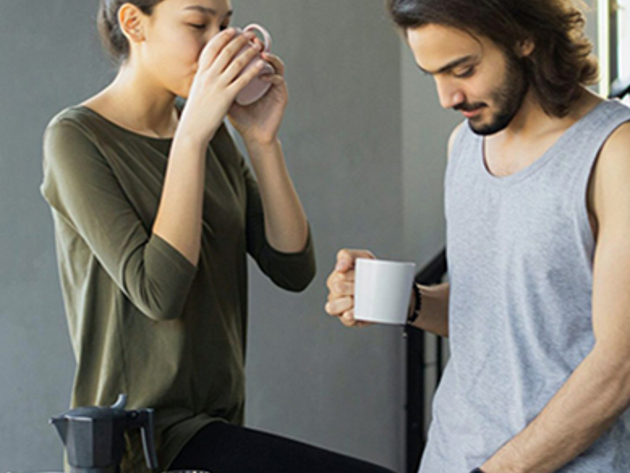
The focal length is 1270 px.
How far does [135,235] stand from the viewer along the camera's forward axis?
1.83 m

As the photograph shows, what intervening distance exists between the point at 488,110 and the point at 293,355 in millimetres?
2142

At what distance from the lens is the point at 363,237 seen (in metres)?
3.96

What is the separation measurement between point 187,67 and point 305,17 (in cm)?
182

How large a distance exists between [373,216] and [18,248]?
1252 mm

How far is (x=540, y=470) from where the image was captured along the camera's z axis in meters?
1.61

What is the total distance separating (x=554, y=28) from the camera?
1.71 m

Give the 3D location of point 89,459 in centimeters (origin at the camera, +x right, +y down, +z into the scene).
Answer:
(-30, 29, 171)

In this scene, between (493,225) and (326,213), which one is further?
(326,213)

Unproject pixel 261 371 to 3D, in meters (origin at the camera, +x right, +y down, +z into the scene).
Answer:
(-0.15, 0.39, 3.67)

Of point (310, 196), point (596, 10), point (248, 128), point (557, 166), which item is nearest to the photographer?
point (557, 166)

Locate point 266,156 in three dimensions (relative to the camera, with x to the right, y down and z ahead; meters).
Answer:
(-0.08, -0.13, 2.05)

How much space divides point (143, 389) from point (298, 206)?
423mm

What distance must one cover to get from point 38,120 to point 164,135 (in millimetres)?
1215

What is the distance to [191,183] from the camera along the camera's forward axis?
1.82 m

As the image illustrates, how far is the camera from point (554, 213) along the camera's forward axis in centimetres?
164

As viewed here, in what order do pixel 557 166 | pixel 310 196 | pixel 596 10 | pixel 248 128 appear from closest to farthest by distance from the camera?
pixel 557 166
pixel 248 128
pixel 310 196
pixel 596 10

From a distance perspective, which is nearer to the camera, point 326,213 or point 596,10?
point 326,213

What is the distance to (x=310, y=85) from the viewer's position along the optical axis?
12.3 feet

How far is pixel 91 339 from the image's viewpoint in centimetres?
190

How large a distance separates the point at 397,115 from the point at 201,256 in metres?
2.18

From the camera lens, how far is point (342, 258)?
1889 millimetres

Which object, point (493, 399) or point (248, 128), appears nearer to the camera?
point (493, 399)
